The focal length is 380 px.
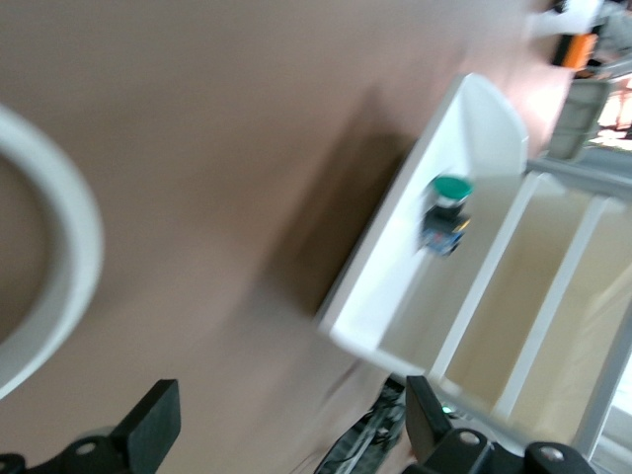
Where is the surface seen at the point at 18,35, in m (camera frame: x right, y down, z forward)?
(-0.124, -0.085, 0.157)

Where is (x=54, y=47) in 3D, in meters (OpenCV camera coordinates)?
(-0.117, -0.086, 0.168)

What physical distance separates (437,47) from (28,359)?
1.602 ft

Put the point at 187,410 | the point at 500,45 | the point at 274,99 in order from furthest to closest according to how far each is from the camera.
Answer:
the point at 500,45
the point at 187,410
the point at 274,99

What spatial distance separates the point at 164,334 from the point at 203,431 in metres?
0.148

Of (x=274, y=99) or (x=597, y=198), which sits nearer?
(x=274, y=99)

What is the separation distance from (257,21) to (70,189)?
6.03 inches

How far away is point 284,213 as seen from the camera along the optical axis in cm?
34.6

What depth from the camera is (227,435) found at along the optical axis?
41.5cm

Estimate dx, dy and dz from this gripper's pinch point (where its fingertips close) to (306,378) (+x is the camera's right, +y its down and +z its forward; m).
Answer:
(-0.007, 0.128, 0.363)

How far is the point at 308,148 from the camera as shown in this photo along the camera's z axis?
33.6 centimetres

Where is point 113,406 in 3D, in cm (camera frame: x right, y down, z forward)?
(-14.8, 11.9, 27.3)

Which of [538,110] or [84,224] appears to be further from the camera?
[538,110]

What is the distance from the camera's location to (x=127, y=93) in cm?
20.0

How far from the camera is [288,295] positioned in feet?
1.328

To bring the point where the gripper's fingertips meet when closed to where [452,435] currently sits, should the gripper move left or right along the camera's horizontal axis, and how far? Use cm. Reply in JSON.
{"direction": "right", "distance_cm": 4.8}

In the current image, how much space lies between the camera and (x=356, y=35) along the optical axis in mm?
328

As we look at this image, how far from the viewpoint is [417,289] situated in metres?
0.452

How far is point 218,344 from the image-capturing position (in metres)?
0.342

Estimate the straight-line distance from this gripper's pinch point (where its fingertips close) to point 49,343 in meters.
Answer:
0.136

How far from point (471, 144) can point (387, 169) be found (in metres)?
0.100

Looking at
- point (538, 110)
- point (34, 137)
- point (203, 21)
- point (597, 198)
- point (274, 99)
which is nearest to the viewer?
point (34, 137)

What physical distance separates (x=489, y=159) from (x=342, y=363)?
1.233ft

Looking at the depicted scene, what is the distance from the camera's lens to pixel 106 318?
0.791ft

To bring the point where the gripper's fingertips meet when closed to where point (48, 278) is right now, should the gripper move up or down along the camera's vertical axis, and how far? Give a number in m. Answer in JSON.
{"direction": "up", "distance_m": 0.042}
